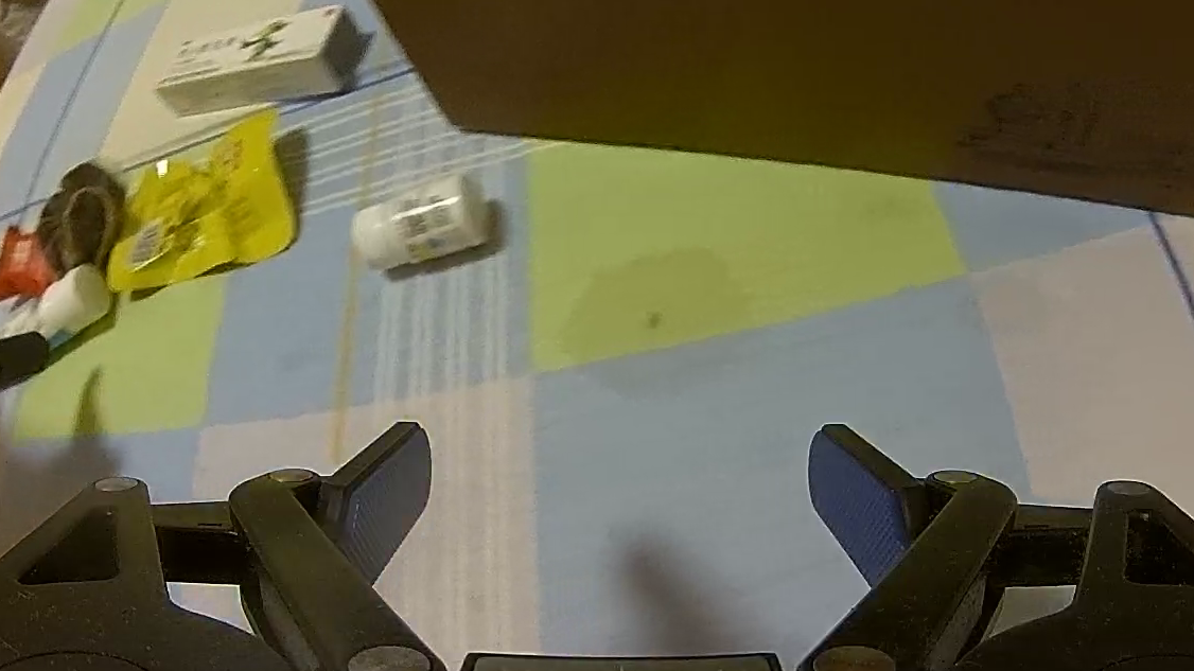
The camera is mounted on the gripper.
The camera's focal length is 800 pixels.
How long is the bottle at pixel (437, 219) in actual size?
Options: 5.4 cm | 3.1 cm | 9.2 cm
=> 5.4 cm
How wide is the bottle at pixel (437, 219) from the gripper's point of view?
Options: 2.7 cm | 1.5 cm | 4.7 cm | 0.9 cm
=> 2.7 cm
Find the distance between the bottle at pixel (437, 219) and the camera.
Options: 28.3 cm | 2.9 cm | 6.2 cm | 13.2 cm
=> 28.3 cm
